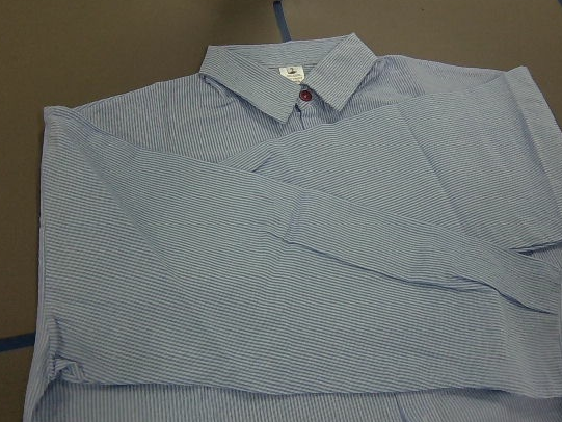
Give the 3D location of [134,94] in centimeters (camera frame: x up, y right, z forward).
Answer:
(11.4, -14.3, 47.8)

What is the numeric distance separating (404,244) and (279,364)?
0.152m

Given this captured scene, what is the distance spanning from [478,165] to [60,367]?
40.8cm

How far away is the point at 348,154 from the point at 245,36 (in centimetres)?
18.4

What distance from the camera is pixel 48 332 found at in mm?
358

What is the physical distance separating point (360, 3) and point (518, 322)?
40.7 centimetres

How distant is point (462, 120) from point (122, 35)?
14.56 inches

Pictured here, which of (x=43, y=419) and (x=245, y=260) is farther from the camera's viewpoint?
(x=245, y=260)

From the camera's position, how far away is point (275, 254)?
40.7cm

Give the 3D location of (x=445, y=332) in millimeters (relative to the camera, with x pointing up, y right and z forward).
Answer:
(-99, 134, 389)

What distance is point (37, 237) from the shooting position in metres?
0.397

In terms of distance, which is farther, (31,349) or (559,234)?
(559,234)

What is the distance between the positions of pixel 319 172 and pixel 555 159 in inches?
9.72

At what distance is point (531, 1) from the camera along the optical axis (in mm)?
630

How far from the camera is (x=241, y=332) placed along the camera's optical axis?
0.372 m

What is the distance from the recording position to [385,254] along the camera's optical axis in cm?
41.8

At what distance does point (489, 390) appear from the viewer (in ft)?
1.213

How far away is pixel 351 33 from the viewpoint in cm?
55.6

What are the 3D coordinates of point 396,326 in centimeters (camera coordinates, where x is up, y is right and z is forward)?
(-9.3, 9.3, 38.6)

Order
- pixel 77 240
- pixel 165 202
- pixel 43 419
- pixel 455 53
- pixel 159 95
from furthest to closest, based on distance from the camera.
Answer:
pixel 455 53 > pixel 159 95 > pixel 165 202 > pixel 77 240 > pixel 43 419

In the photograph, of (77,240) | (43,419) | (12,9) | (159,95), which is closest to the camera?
(43,419)

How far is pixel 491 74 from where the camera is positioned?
0.550 metres

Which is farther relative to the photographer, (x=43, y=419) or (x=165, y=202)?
(x=165, y=202)
